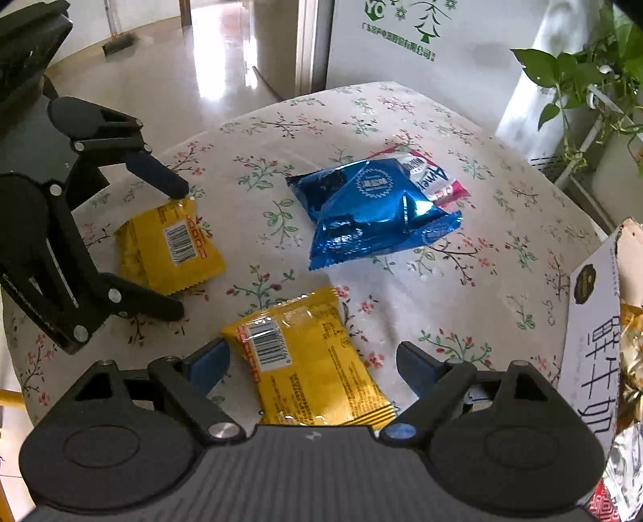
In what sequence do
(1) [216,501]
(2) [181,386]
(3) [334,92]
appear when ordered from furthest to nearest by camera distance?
(3) [334,92], (2) [181,386], (1) [216,501]

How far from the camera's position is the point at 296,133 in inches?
10.41

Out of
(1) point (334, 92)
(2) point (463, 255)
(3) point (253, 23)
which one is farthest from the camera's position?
(3) point (253, 23)

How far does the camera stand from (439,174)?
23.0cm

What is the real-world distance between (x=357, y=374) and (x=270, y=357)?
4.4 centimetres

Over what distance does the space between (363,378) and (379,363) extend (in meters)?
0.02

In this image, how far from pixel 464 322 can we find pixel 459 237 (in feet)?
0.23

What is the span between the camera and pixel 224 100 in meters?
0.91

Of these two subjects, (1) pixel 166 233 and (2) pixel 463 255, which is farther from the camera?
(2) pixel 463 255

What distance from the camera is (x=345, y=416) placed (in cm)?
12.9

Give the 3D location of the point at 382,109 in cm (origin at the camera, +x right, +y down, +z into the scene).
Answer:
(8.5, -20.1, 31.8)

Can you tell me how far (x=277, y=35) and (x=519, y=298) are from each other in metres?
0.94

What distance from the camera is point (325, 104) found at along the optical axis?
1.006 feet

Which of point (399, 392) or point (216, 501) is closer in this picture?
point (216, 501)

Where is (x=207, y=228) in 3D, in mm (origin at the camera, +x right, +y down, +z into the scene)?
(-74, -32, 199)

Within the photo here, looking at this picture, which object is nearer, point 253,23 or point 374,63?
point 374,63

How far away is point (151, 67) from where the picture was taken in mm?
1235

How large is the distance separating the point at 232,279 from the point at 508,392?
0.16 metres

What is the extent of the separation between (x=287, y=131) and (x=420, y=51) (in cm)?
32.5

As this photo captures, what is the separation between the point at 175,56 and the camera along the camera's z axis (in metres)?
1.32

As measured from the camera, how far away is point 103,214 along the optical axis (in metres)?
0.20

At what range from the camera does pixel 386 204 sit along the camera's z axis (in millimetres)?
152

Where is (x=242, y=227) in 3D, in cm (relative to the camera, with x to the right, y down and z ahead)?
(-4.8, -3.2, 20.1)
